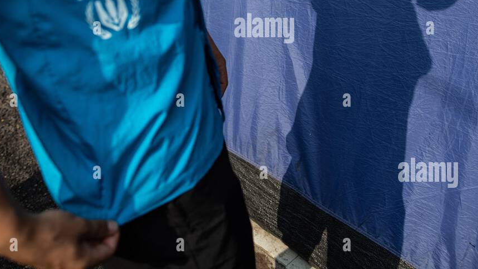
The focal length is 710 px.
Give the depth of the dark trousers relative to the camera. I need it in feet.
4.8 feet.
